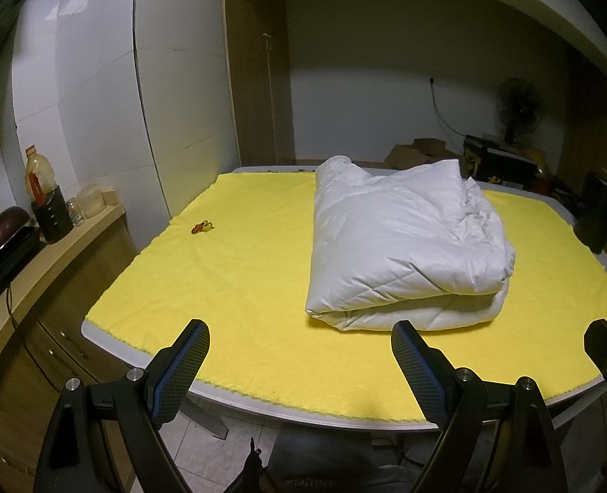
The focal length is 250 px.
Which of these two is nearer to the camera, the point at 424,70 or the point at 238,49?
the point at 238,49

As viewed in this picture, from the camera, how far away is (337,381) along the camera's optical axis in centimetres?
28.8

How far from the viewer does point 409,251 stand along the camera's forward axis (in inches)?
11.72

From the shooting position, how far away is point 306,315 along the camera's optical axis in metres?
0.38

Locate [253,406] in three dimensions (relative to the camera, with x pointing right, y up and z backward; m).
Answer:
(-0.062, -0.199, -0.265)

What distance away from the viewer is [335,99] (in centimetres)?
189.4

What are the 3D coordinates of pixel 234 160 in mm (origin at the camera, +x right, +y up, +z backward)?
(-296, 370, -1014)

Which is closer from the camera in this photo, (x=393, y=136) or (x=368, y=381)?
(x=368, y=381)

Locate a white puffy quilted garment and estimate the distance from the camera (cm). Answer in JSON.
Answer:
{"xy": [403, 244], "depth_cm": 30.7}

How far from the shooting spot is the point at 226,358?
0.31 metres

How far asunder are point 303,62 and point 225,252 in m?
2.02

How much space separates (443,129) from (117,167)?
226.3cm

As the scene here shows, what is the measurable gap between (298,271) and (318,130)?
6.476ft

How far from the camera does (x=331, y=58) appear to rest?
1678 millimetres

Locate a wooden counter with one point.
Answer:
(40,256)

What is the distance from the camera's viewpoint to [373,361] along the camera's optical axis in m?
0.31

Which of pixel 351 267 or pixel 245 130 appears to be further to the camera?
pixel 245 130

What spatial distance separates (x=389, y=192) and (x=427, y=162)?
1.25m

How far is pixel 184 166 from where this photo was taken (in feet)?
2.21

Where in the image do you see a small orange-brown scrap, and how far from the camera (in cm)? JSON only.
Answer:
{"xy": [202, 226], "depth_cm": 59.3}

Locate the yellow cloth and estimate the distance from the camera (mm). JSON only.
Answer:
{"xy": [244, 272], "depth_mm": 452}
